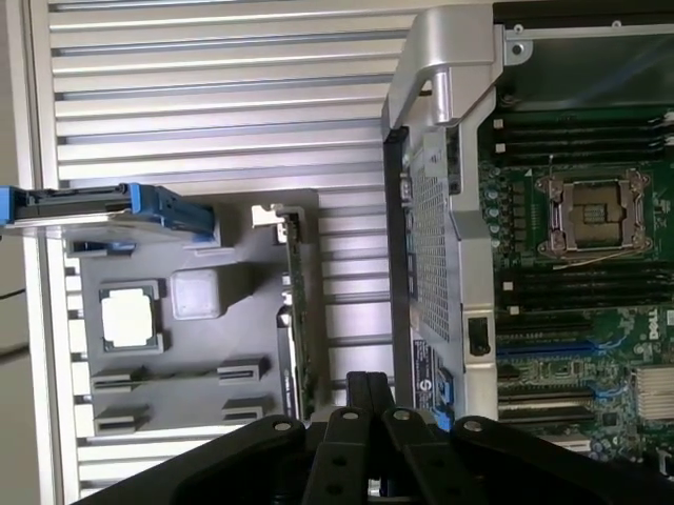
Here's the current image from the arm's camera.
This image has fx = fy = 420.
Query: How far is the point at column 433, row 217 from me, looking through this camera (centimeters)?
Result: Close to 26.2 centimeters.
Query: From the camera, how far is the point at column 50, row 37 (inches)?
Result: 14.8 inches from the camera.
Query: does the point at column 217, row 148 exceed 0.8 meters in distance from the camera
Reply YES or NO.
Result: NO.
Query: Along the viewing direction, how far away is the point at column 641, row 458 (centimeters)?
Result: Its depth is about 36.5 centimeters.
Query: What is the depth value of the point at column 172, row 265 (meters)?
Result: About 0.370 meters from the camera.
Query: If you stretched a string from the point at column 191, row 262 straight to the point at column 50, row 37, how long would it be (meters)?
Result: That's roughly 0.244 meters.
